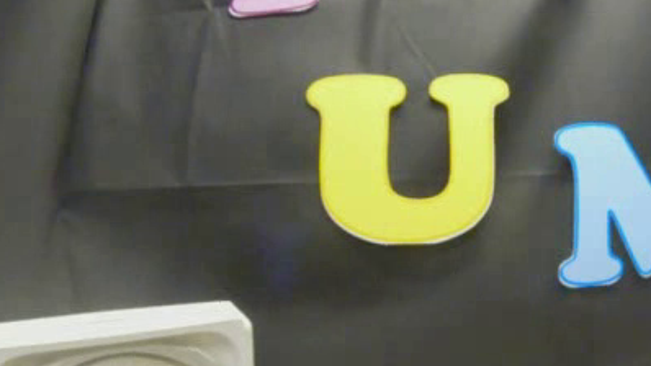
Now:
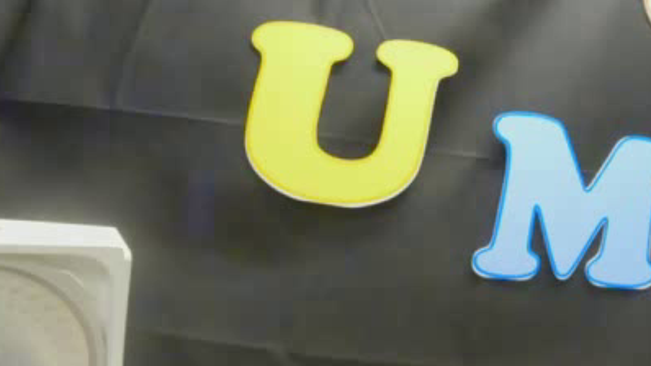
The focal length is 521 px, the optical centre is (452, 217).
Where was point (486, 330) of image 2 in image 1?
[583, 338]
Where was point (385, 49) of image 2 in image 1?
[436, 86]
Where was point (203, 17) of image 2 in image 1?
[253, 83]
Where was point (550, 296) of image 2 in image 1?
[638, 295]
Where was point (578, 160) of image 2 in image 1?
[640, 159]
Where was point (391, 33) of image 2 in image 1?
[438, 69]
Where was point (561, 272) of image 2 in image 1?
[645, 269]
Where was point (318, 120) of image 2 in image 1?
[387, 165]
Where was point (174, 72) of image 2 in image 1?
[237, 139]
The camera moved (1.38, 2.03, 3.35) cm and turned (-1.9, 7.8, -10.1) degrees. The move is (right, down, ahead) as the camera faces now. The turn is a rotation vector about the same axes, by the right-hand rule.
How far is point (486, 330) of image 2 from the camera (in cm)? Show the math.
Same point in image 1: (583, 338)
Lens distortion: too large to triangulate
Depth ≈ 89.5 cm
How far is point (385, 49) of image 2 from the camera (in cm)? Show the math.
Same point in image 1: (436, 86)
Lens distortion: too large to triangulate
Depth ≈ 85.6 cm
